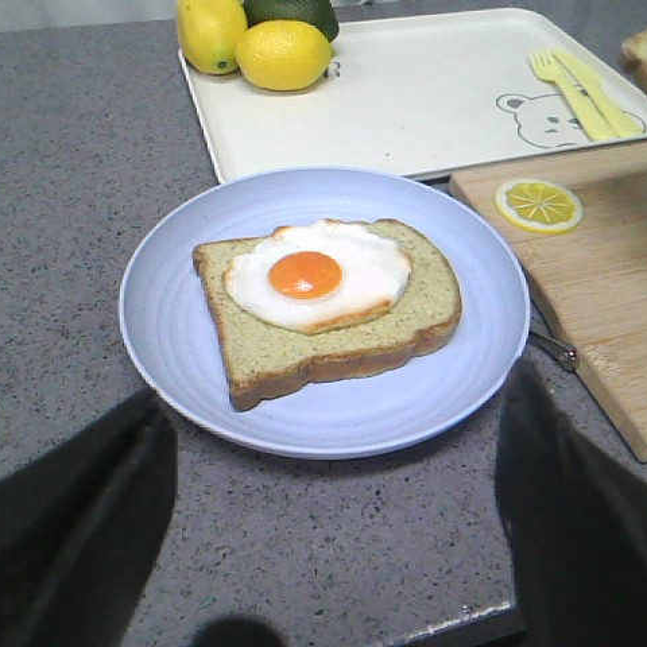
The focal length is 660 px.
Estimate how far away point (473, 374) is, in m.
0.35
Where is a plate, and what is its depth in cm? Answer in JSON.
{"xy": [348, 418], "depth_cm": 33.2}
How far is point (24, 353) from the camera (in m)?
0.36
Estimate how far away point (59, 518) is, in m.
0.08
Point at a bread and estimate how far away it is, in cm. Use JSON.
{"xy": [271, 360], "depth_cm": 33.2}
